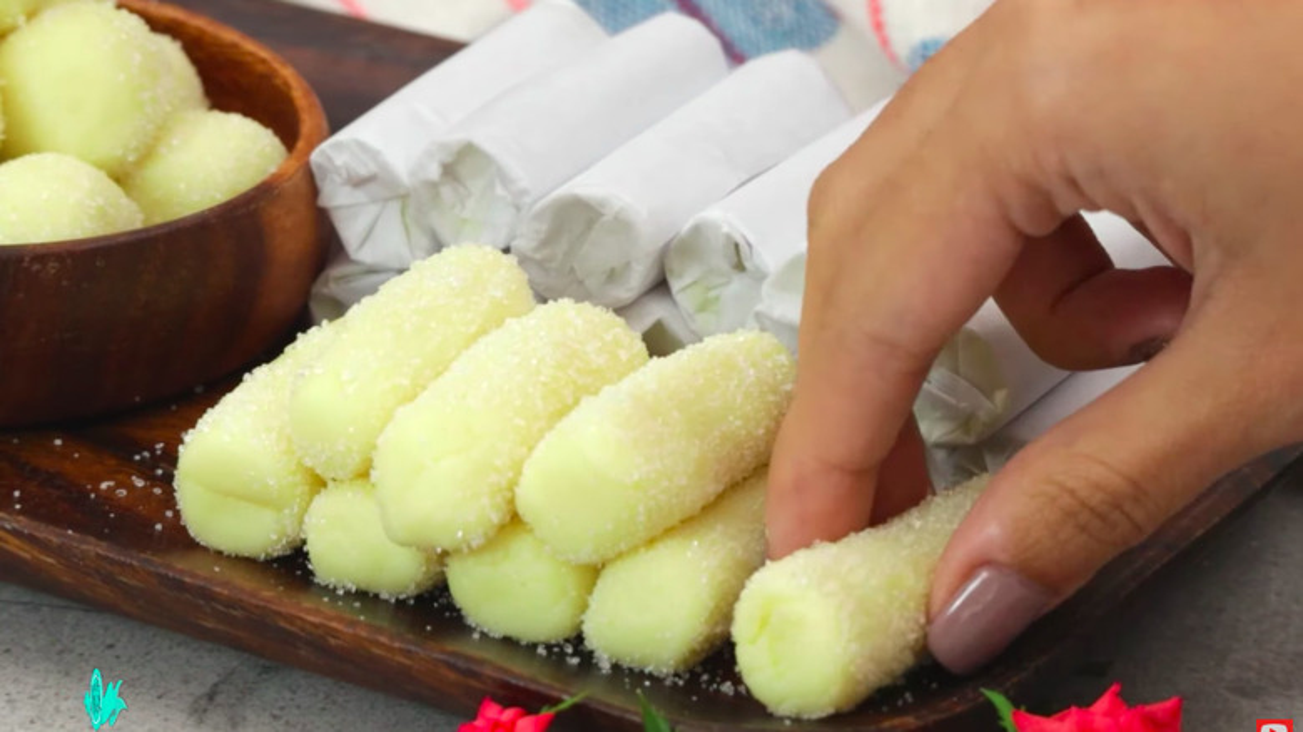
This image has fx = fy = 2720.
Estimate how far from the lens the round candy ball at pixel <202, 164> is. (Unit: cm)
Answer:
42.8 centimeters
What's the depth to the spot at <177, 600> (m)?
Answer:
0.358 meters
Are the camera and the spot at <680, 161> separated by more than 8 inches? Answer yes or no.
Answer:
Yes
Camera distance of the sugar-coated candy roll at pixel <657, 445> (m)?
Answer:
0.339 meters
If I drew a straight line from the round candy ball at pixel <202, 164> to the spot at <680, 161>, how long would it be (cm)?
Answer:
7.5 centimeters
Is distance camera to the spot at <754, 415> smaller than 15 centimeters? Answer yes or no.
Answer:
No
